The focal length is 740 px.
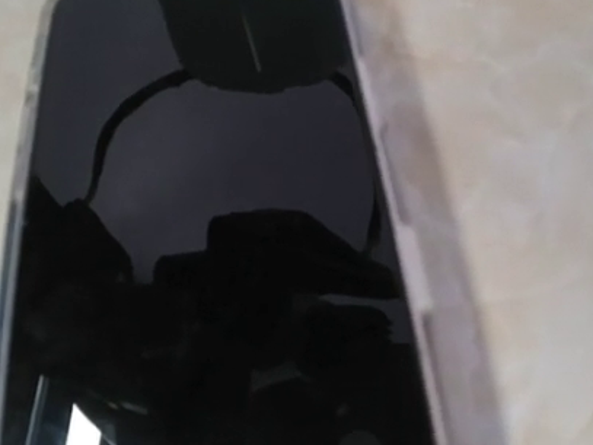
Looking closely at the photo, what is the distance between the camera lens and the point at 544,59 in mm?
183

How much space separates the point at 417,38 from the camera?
0.625 ft

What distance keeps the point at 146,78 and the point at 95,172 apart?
0.086 feet

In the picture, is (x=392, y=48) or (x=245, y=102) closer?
(x=245, y=102)

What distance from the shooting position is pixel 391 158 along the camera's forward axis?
0.553ft

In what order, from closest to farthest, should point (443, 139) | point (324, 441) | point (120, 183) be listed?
1. point (324, 441)
2. point (120, 183)
3. point (443, 139)

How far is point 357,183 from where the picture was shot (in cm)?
13.4

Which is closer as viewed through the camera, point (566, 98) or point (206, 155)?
point (206, 155)

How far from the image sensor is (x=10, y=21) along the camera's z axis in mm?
211

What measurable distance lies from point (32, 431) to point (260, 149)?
0.065 meters

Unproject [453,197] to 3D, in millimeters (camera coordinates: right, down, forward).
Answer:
(34, -5, 160)

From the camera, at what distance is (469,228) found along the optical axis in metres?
0.156

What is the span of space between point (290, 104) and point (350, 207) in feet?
0.090

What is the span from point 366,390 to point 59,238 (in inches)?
2.48

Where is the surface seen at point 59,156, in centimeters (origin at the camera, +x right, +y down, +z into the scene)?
(-4.8, -1.3, 14.5)

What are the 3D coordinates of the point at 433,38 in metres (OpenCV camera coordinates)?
(0.036, -0.048, 0.190)

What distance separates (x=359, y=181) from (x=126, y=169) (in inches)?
1.77

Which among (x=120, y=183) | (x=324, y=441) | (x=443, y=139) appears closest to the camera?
(x=324, y=441)

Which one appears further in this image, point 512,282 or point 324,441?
point 512,282

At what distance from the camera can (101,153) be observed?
0.145 m

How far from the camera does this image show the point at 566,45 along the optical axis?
0.185 metres

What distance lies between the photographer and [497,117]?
0.567ft
